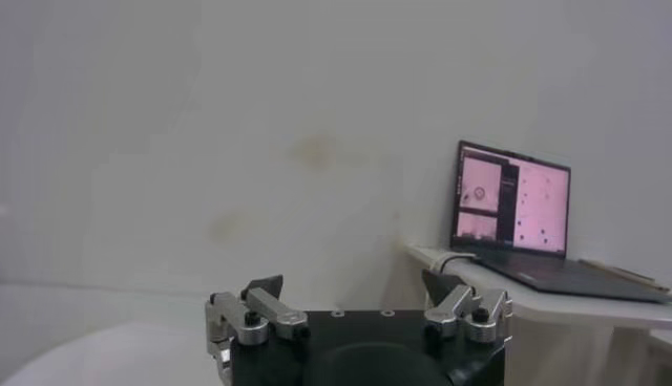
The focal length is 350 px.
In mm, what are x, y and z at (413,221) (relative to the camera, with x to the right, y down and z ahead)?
(173, 52, 805)

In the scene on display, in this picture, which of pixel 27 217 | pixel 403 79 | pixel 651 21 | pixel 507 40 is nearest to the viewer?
pixel 27 217

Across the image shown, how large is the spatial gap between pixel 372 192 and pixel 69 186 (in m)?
0.574

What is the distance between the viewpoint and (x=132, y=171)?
632 mm

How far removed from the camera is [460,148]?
2.713 feet

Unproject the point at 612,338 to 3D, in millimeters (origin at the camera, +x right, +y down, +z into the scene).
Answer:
(670, 339, 836)

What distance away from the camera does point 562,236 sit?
35.38 inches

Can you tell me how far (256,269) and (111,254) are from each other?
26.3cm

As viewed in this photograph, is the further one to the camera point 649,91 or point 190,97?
point 649,91

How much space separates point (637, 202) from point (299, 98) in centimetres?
105.4

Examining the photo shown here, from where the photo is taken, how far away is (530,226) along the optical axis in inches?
34.19

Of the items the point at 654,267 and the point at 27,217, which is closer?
the point at 27,217

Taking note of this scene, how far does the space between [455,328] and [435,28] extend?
802mm

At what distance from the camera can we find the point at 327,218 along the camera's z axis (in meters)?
0.744

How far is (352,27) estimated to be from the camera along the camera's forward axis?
2.415 feet

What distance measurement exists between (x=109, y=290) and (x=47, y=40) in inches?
17.64

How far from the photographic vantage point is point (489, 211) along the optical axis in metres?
0.834

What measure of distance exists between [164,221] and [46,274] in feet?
0.683

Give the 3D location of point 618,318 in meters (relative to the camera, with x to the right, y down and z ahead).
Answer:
(0.420, 0.178, 0.513)

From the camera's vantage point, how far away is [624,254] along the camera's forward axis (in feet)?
3.353

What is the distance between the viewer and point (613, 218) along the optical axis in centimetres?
100.2

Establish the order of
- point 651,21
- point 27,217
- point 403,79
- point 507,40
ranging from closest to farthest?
point 27,217 < point 403,79 < point 507,40 < point 651,21

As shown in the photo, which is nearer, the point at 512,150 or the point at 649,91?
the point at 512,150
